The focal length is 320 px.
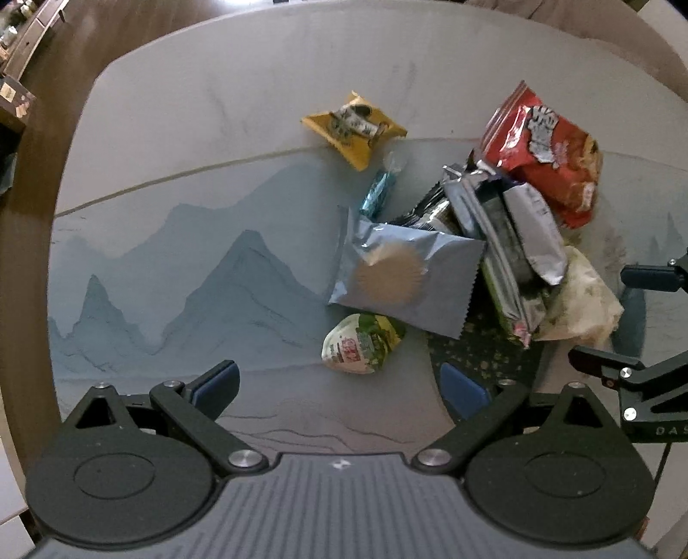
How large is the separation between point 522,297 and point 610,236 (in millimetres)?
159

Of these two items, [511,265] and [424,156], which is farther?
[424,156]

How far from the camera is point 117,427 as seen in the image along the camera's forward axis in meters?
0.059

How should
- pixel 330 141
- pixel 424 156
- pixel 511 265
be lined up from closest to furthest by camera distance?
pixel 511 265 → pixel 330 141 → pixel 424 156

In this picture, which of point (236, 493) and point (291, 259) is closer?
point (236, 493)

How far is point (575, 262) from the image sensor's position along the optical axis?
17.8 centimetres

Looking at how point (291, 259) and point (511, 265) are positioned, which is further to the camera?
point (291, 259)

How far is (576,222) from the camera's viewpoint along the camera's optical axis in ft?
0.616

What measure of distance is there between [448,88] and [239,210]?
0.193 meters

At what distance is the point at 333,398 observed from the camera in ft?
0.648

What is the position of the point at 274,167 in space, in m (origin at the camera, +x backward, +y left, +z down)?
(-0.208, 0.045, -0.082)

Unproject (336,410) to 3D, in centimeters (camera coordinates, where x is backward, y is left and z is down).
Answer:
(-19.7, 0.2, 7.9)

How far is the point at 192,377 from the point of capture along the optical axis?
0.642 ft

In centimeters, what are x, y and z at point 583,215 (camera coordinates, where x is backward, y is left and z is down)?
(-18.4, -18.1, -5.3)

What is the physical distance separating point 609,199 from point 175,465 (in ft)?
1.156

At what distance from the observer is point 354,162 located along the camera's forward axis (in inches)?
7.51

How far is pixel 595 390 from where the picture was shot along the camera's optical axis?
0.202 meters

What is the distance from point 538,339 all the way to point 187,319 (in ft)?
0.793

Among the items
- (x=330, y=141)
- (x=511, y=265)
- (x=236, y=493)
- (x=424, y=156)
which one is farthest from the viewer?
(x=424, y=156)

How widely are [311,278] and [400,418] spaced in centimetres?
10.8

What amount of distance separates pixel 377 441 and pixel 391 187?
0.558 ft

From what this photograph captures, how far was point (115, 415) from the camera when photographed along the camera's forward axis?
66mm

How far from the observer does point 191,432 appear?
67mm
